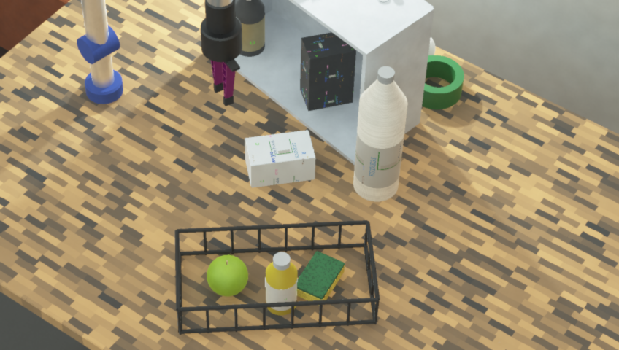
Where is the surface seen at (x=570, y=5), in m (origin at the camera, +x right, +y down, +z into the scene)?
(0.564, -0.367, 2.903)

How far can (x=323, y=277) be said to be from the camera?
2443 millimetres

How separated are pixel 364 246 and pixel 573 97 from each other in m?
0.815

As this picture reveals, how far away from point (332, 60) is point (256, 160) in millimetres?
255

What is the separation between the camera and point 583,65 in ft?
9.826

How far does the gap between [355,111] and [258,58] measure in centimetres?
25.0

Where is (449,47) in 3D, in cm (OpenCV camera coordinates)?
(33.4, -30.6, 321.3)

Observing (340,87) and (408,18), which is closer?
(408,18)

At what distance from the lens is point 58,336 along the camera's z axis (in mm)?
3244

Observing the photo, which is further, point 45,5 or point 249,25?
point 45,5

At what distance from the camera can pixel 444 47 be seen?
322.2cm

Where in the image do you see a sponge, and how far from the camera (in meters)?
(320, 277), 2.442 meters

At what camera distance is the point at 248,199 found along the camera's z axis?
2594mm

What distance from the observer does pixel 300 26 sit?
287.8 centimetres

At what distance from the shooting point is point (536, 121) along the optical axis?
2.743 meters

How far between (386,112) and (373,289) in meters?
0.320

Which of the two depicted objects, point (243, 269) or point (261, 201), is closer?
point (243, 269)

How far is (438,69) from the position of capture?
280.0cm
